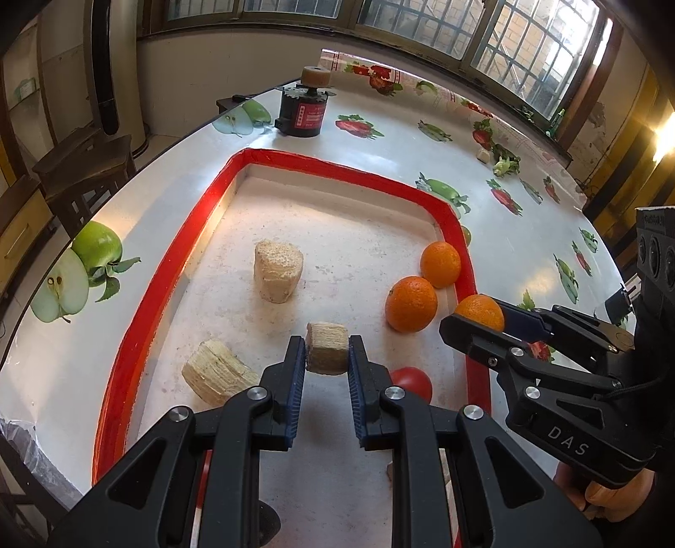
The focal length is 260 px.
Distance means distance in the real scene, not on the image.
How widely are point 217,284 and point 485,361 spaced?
0.532ft

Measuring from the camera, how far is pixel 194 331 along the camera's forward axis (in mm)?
139

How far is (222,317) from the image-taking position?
0.487 ft

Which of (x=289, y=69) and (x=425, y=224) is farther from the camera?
(x=289, y=69)

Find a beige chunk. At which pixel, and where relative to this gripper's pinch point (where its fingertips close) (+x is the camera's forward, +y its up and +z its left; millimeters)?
(327,352), offset (-23, 2, -2)

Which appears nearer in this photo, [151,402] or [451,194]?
[151,402]

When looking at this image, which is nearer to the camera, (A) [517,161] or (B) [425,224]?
(B) [425,224]

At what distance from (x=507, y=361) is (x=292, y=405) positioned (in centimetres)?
9.3

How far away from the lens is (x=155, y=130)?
1465mm

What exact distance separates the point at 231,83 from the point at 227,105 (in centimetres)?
44.1

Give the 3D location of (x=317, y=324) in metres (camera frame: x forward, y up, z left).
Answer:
(0.116, -0.022, 0.003)

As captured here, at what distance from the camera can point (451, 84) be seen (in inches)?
34.76

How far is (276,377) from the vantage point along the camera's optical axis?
0.089 metres

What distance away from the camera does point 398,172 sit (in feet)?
0.958

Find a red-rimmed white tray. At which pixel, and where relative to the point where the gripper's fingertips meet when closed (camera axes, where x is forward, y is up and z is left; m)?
(177,270), offset (0.012, 0.038, 0.090)

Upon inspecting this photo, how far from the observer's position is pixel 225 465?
4.8 cm

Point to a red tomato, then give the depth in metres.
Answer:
(414, 382), 0.124 metres

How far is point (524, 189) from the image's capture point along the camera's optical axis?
1.346ft

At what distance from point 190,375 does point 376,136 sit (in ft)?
1.228

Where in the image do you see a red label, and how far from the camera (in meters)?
(302, 114), 0.267 meters

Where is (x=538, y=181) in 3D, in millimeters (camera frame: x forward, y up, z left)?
(478, 251, -570)
